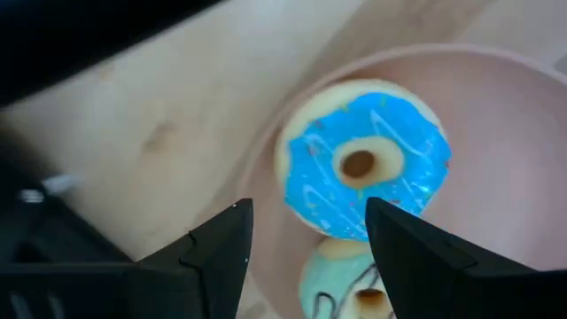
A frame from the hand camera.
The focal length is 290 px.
[request] In this image, should the gripper shift left or right to narrow the gap between itself and the pink plate at (496, 133)?
[reply] Right.
[request] In the picture, do the jaws of the gripper sit to the left or to the right of the blue donut at (363, 164)?
[reply] Left.
